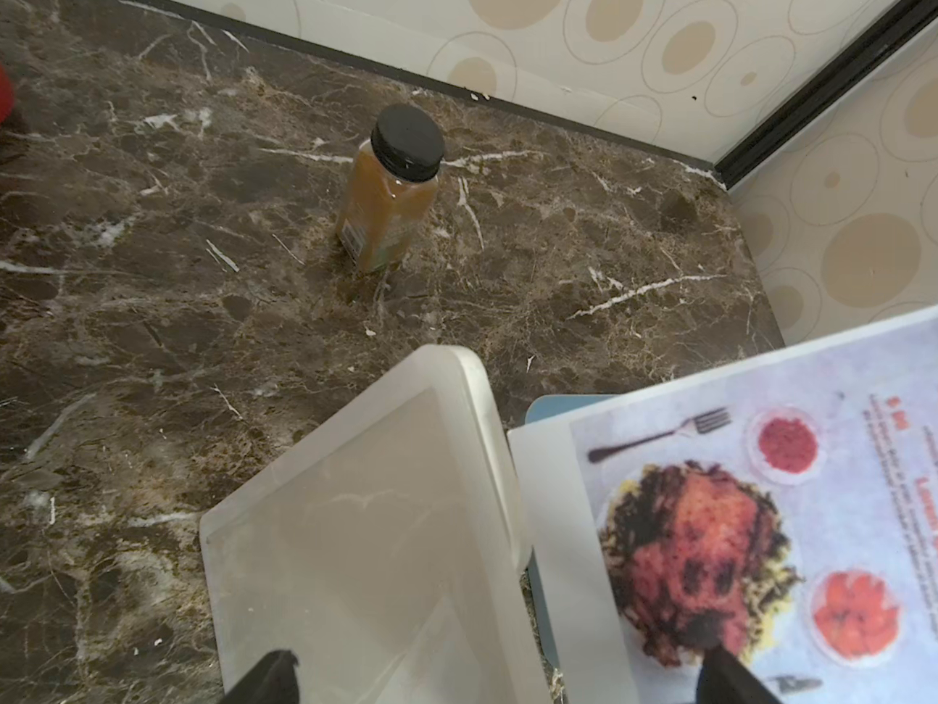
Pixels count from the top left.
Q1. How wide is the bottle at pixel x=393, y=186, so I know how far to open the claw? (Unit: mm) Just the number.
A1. 54

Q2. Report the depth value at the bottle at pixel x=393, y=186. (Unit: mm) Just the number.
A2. 296

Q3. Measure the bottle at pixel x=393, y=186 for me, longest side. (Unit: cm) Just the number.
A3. 10.9

